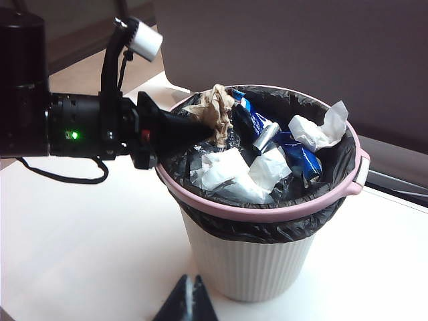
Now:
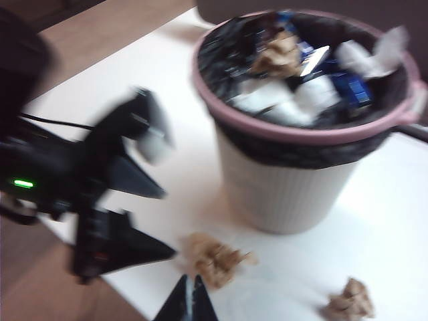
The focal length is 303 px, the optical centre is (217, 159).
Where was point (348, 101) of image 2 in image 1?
[301, 172]
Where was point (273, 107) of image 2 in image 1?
[232, 180]
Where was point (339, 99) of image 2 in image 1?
[292, 170]
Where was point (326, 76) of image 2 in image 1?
[279, 148]
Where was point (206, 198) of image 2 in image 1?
[175, 267]
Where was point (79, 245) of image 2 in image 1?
moved
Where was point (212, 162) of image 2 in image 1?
[182, 226]
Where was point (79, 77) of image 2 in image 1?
hidden
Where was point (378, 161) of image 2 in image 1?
[343, 216]
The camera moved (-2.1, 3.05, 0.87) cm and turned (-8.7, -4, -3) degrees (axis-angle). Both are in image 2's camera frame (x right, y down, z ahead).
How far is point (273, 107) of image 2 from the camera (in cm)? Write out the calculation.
In image 1: (232, 180)
Lens distortion: small
Corrected for the turn = (232, 180) rotated by (8.7, 4, 3) degrees = (253, 135)
Parallax in y = 135 − 107 = 28 px
Pixels from centre = 135 − 159 = -24 px
Depth = (focal length × move down − pixels from centre × move ahead) ÷ parallax = (303 × 3.05 − (-24) × 0.87) ÷ 28 = (924.15 − (-20.88)) ÷ 28 = 945.03 ÷ 28 = 33.8 cm
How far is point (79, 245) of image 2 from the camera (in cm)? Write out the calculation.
In image 1: it moved, so can't triangulate
Estimated depth ≈ 21.1 cm
